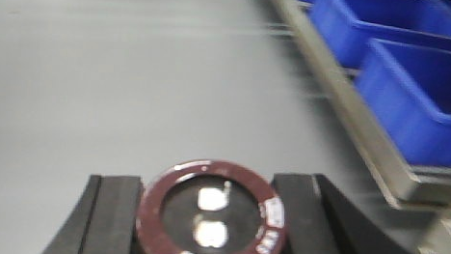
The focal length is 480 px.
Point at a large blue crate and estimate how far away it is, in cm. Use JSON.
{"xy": [351, 18], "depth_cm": 149.5}
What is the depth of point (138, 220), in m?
0.106
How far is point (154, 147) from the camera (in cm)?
161.2
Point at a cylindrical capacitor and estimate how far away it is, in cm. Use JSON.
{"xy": [211, 223], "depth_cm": 10.5}
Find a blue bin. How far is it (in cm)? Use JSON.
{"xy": [409, 100], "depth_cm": 122.3}
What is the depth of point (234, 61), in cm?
210.4
